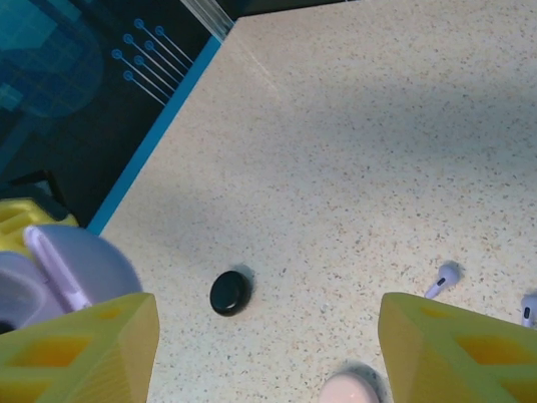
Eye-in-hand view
What's the actual width across the round black case @ (228, 292) (centimetres)?
=> The estimated width of the round black case @ (228, 292) is 4.5 centimeters.
Which is nearer in depth, the round pink case @ (351, 388) or the speckled beige table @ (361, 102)?
=> Between the round pink case @ (351, 388) and the speckled beige table, the lens is nearest to the round pink case.
